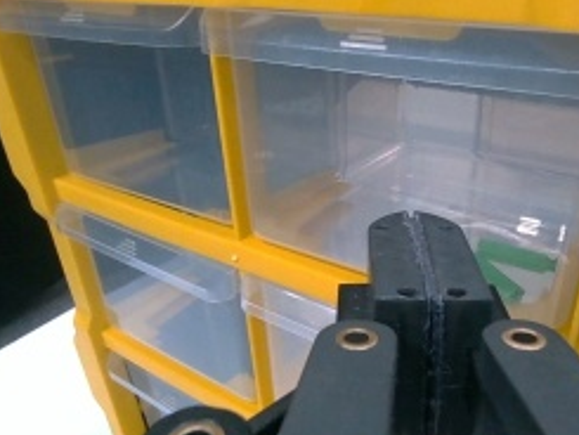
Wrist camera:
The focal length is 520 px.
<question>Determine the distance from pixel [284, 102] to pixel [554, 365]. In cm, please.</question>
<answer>It comes to 12.0cm.</answer>
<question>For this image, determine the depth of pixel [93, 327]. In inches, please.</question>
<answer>Maybe 12.1in.</answer>
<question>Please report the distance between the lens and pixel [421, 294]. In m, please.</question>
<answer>Roughly 0.084m from the viewpoint.</answer>
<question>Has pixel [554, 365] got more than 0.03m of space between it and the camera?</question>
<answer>yes</answer>
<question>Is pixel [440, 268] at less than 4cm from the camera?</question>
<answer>no</answer>
